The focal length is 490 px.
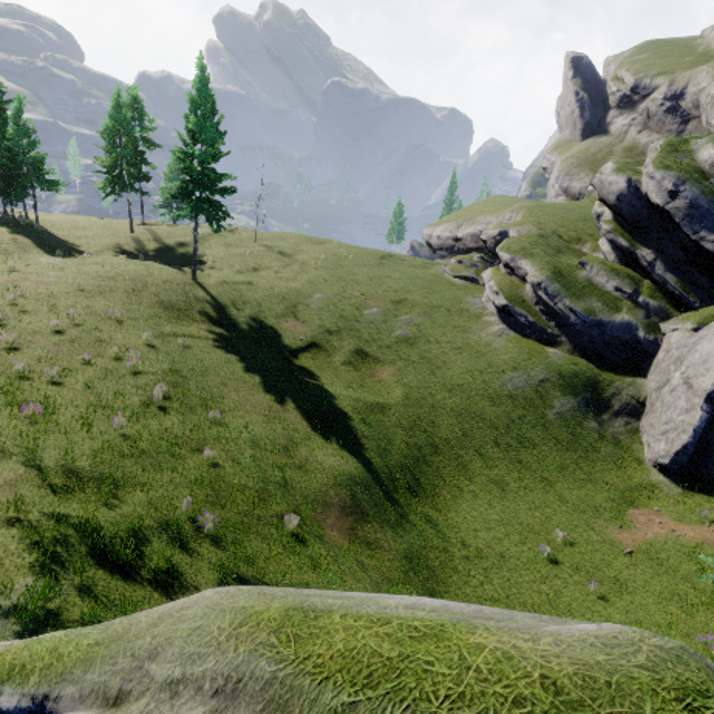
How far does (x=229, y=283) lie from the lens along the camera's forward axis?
39366 millimetres

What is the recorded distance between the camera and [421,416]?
30406 mm

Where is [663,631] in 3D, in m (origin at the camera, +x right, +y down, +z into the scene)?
(11.42, 10.13, 18.34)

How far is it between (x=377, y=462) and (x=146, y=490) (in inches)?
460

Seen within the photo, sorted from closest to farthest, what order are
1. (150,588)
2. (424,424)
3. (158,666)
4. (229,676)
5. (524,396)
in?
1. (229,676)
2. (158,666)
3. (150,588)
4. (424,424)
5. (524,396)

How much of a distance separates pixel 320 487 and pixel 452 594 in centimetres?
686

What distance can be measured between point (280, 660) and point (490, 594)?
20670mm

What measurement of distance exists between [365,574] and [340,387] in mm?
13772

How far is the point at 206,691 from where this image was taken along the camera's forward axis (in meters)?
2.77

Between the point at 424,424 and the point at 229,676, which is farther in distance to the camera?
the point at 424,424

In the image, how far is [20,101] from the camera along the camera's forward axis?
41506mm

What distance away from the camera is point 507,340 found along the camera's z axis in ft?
119

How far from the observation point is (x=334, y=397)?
1149 inches

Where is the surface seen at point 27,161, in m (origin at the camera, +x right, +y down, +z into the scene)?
(-28.00, -16.77, 42.93)

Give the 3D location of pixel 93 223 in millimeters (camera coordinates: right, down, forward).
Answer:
(-27448, -14134, 52748)

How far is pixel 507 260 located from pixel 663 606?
89.3 feet

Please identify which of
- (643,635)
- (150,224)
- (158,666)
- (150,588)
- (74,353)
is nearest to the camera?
(643,635)

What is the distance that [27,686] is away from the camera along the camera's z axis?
12.0ft

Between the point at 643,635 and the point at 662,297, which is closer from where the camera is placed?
the point at 643,635

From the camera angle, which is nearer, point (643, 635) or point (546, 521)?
point (643, 635)

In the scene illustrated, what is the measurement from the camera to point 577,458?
28.9 meters

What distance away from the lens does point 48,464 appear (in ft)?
52.7

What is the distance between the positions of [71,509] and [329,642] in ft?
48.2
